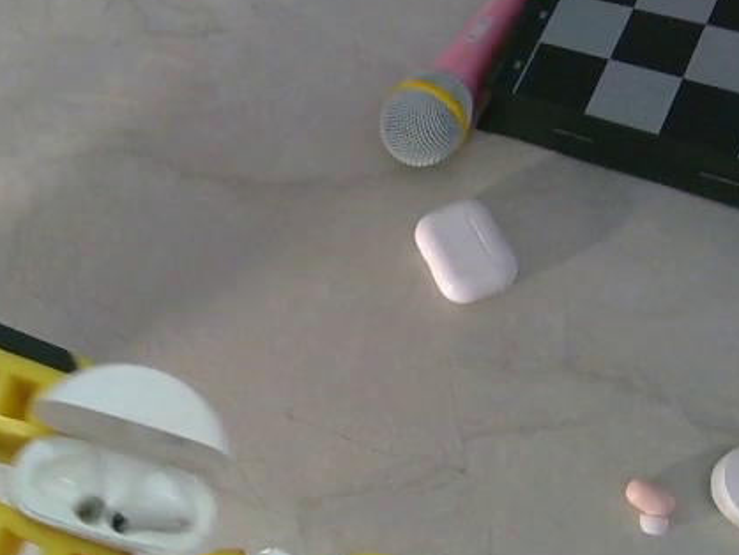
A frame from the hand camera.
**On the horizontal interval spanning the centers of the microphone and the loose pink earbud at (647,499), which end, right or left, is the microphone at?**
left

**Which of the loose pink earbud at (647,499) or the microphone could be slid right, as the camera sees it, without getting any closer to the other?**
the loose pink earbud

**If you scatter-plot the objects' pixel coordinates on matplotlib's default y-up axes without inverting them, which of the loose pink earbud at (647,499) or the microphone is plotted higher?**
the loose pink earbud

